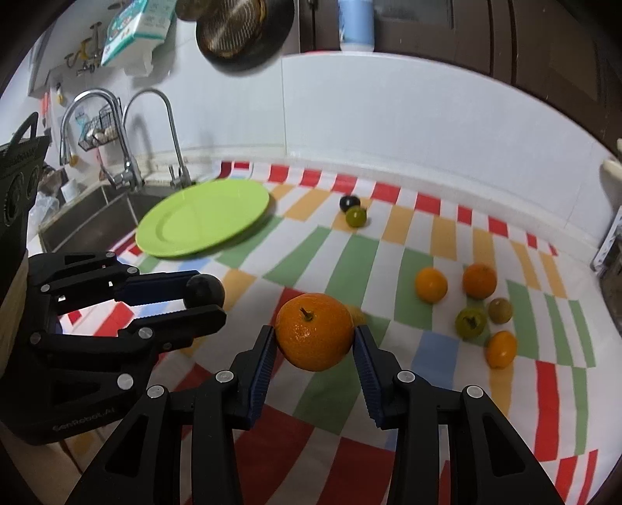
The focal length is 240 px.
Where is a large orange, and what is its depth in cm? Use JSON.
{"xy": [316, 330], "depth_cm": 10.1}
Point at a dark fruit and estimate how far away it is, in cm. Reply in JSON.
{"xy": [349, 202], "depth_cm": 32.9}
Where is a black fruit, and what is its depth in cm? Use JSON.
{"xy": [205, 289], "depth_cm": 12.2}
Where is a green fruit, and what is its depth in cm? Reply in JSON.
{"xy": [470, 323], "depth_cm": 17.4}
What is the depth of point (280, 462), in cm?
12.0
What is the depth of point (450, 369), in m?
0.165
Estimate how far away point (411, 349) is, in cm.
18.3
